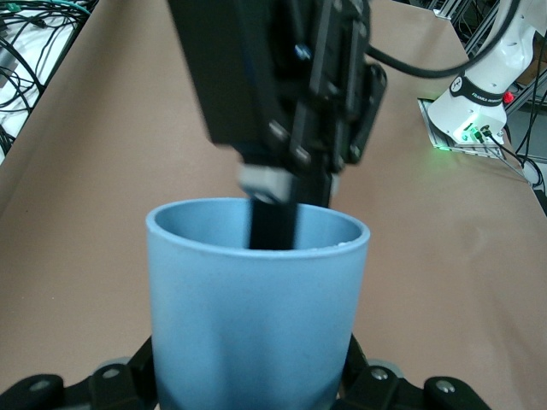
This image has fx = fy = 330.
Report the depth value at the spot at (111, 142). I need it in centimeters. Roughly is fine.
67 cm
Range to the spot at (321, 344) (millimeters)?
104 mm
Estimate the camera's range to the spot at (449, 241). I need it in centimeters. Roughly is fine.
72 cm
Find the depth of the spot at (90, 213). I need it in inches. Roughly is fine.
23 in
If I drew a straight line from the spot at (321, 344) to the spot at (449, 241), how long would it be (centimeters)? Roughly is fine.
72 cm
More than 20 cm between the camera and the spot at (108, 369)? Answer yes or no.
No
